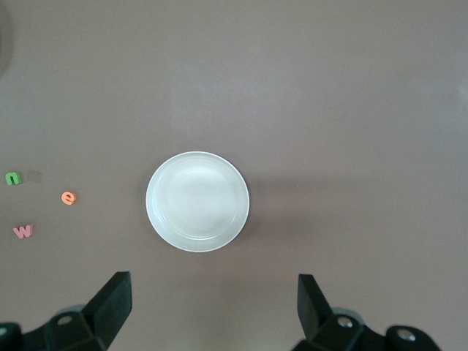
Query: How far does the camera sit from the beige plate @ (197, 202) in inches?
Result: It's roughly 22.1 inches from the lens.
Query: I'd like to know the width of the beige plate @ (197, 202). I need it in inches.
Result: roughly 7.9 inches
